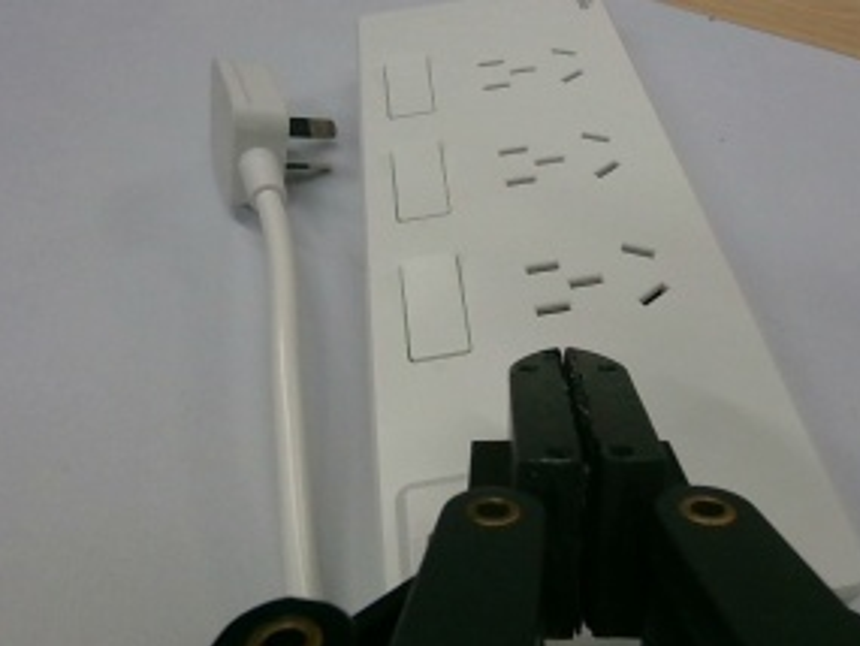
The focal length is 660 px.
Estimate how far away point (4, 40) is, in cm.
28.7
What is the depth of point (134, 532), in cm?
15.1
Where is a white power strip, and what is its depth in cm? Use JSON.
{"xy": [544, 249], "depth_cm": 15.8}
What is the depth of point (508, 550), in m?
0.06
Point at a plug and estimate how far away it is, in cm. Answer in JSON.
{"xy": [251, 125], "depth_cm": 18.6}
